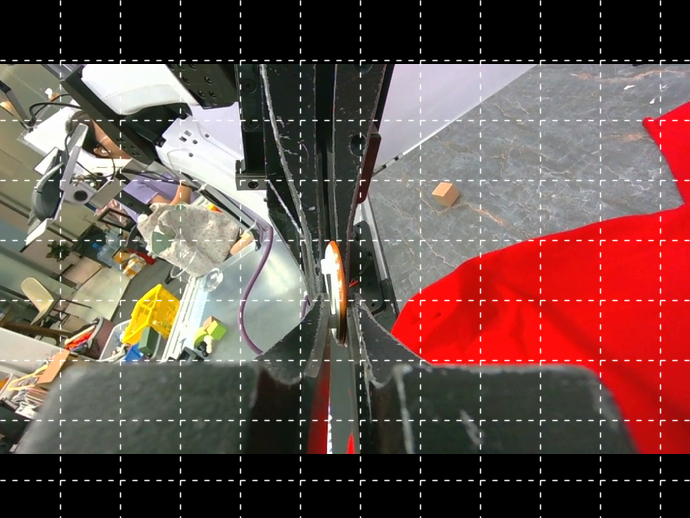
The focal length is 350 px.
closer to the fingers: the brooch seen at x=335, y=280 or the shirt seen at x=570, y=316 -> The brooch.
